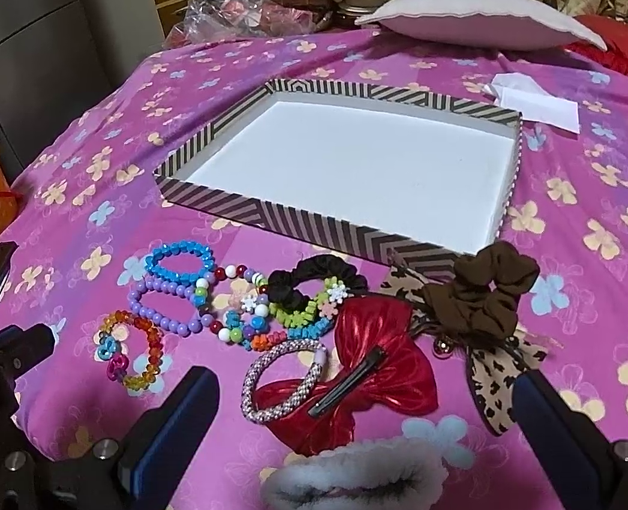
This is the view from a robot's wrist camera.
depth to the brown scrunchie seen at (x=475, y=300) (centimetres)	17.7
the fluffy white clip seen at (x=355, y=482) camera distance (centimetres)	13.7
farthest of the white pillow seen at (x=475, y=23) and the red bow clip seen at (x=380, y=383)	white pillow
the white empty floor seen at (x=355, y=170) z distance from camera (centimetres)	35.4
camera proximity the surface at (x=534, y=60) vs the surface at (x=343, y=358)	surface at (x=343, y=358)
